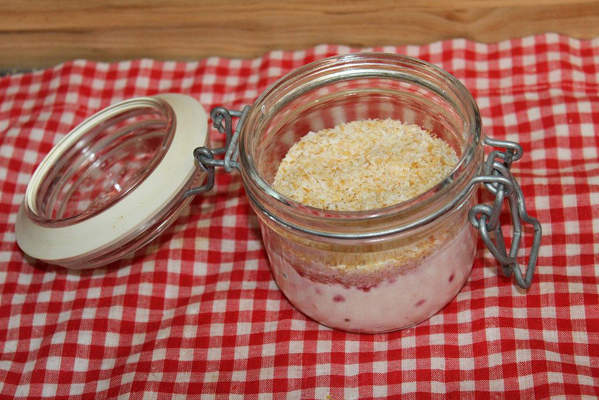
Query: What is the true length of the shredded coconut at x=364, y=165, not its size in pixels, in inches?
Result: around 2.5 in
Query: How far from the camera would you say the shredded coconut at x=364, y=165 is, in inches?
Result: around 15.6 in
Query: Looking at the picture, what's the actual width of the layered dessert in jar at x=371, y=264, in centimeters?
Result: around 7.2 cm
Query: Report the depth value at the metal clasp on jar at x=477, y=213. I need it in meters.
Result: around 0.367 m
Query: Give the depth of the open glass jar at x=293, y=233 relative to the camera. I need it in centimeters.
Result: around 37.4 cm
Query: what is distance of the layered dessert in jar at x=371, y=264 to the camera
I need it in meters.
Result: around 0.375 m
